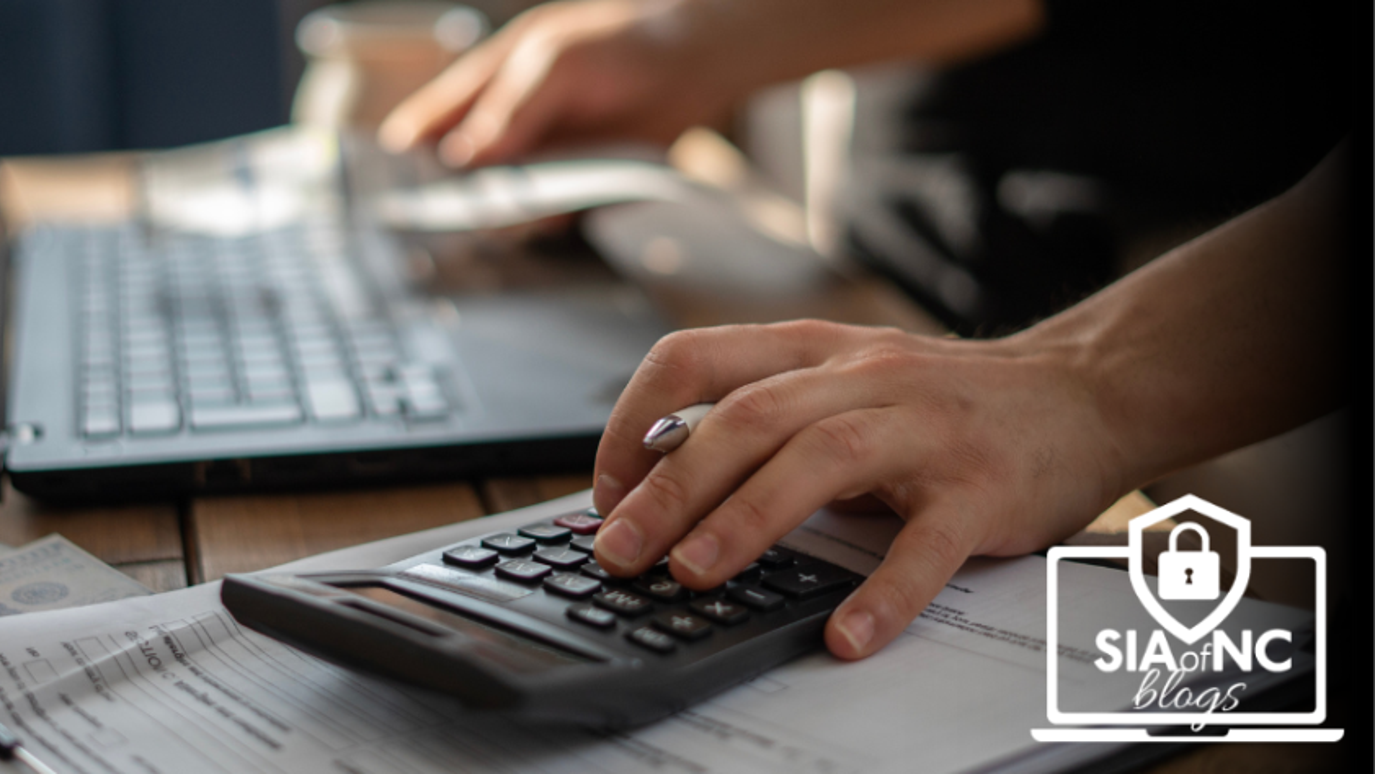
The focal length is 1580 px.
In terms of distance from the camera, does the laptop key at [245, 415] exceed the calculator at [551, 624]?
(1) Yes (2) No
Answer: 1
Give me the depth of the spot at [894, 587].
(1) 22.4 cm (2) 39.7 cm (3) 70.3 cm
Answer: 2
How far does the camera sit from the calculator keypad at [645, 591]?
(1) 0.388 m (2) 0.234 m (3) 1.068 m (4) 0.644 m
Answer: 1
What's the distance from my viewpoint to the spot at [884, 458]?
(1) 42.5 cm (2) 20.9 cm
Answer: 1
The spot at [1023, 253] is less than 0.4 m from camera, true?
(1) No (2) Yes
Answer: 1
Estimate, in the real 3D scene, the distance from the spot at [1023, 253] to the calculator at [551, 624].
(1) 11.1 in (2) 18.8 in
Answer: 2
